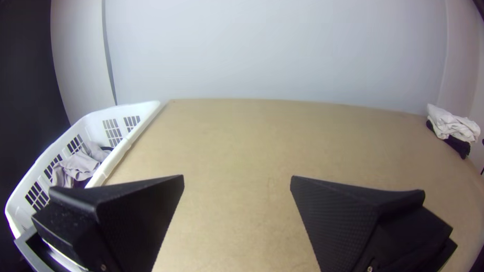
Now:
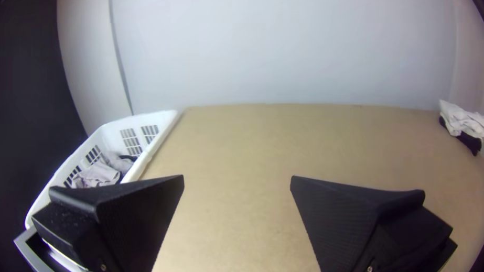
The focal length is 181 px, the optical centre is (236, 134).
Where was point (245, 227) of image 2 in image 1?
[226, 224]
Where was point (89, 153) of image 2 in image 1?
[71, 142]
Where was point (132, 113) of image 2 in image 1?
[116, 103]
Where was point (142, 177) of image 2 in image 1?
[119, 166]
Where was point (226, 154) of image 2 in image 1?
[209, 147]
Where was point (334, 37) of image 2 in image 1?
[326, 38]
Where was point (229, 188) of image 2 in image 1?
[210, 182]
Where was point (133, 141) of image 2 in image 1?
[115, 132]
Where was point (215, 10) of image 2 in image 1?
[208, 2]
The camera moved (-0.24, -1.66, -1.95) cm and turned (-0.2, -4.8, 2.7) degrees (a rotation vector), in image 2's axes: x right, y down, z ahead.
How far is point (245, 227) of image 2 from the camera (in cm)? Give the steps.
Same point in image 1: (226, 224)
Lens distortion: too large to triangulate
Depth ≈ 22.8 cm
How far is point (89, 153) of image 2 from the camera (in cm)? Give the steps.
Same point in image 1: (71, 142)
Lens distortion: too large to triangulate
Depth ≈ 52.2 cm
